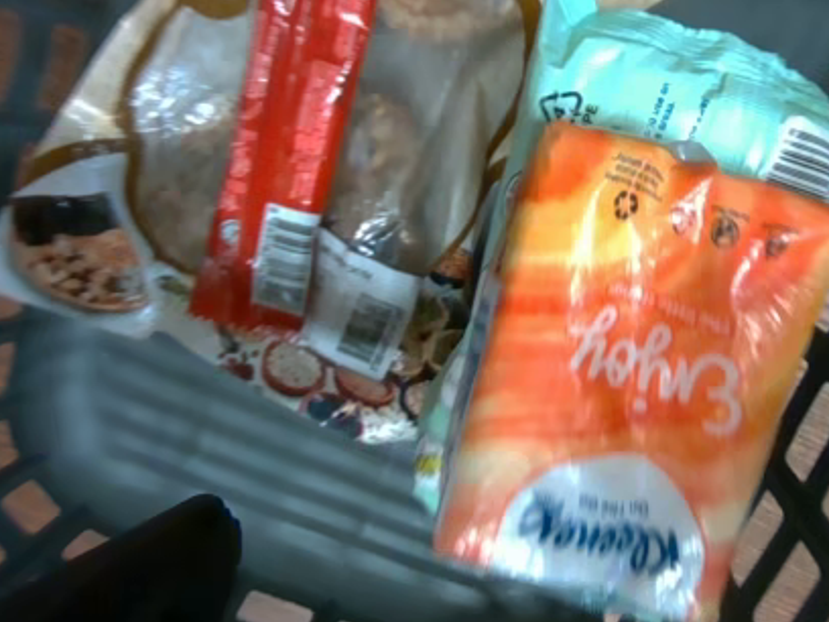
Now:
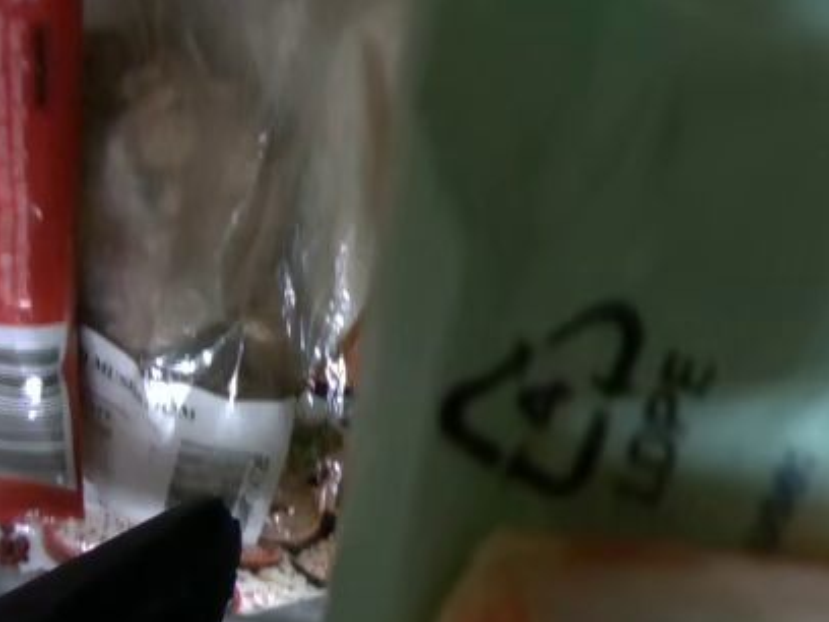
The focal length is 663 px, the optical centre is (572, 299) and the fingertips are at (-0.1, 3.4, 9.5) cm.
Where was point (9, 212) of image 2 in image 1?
[313, 153]
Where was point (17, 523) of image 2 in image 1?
[250, 356]
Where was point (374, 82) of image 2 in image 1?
[481, 105]
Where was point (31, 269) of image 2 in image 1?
[315, 182]
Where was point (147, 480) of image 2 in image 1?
[336, 318]
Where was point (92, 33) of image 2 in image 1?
[359, 79]
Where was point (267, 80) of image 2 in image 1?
[428, 108]
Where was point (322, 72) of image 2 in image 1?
[456, 103]
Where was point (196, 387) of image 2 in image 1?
[375, 260]
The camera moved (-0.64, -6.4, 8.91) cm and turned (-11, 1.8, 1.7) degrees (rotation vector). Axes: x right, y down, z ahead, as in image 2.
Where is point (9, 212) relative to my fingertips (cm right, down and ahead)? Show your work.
In image 1: (313, 153)
Lens distortion: small
Without the rotation = (313, 153) rotated by (11, -1.8, -1.7) degrees = (265, 18)
Shift in x = 265 - 9 = 256 px
Pixels from centre = 265 - 572 = -307 px
Depth = (focal length * move right - pixels from centre * move ahead) / shift = (663 * (-0.64) - (-307) * 8.91) / 256 = (-424.32 - (-2735.37)) / 256 = 2311.05 / 256 = 9.0 cm
Right of the camera = (x - centre x) * depth / focal length = (9 - 572) * 9.0 / 663 = -7.6 cm
Down from the camera = (y - centre y) * depth / focal length = (212 - 299) * 9.0 / 663 = -1.2 cm
Offset = (right, down, depth) - fingertips = (-7.6, -1.2, 9.0) - (-0.1, 3.4, 9.5) = (-7.5, -4.6, -0.5) cm
Between the fingers? no
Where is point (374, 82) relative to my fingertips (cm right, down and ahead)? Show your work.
In image 1: (481, 105)
Lens distortion: small
Without the rotation = (481, 105) rotated by (11, -1.8, -1.7) degrees = (443, -41)
Shift in y = -41 - 82 = -123 px
Pixels from centre = -41 - 299 = -340 px
Depth = (focal length * move down - pixels from centre * move ahead) / shift = (663 * (-6.4) - (-340) * 8.91) / (-123) = (-4243.2 - (-3029.4)) / (-123) = -1213.8 / (-123) = 9.9 cm
Right of the camera = (x - centre x) * depth / focal length = (374 - 572) * 9.9 / 663 = -3.0 cm
Down from the camera = (y - centre y) * depth / focal length = (82 - 299) * 9.9 / 663 = -3.2 cm
Offset = (right, down, depth) - fingertips = (-3.0, -3.2, 9.9) - (-0.1, 3.4, 9.5) = (-2.9, -6.6, 0.4) cm
Between the fingers? no
